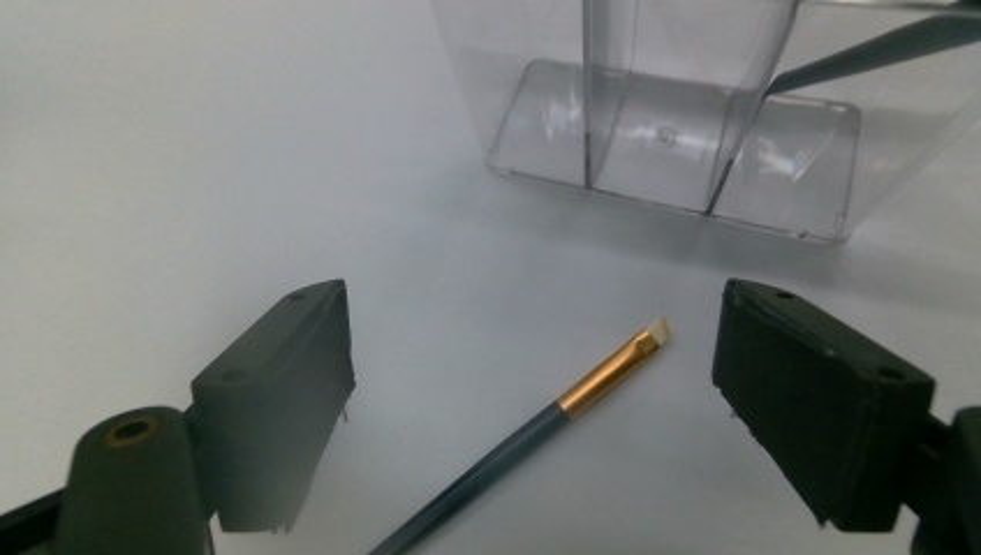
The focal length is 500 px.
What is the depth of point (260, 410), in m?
0.064
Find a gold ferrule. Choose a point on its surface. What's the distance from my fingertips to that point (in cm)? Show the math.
Where the fingertips would meet: pixel (529, 304), depth ≈ 11.2 cm
Gold ferrule: pixel (635, 352), depth ≈ 14.9 cm
Forward = object depth - fingertip depth = 14.9 - 11.2 = 3.7 cm
Right of the fingertips ≈ 3.4 cm
Down from the fingertips ≈ 1.6 cm
Distance = √(forward² + right² + down²) = √(3.7² + 3.4² + 1.6²) = 5.3 cm
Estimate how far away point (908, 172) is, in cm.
11.9
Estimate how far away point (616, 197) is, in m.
0.176
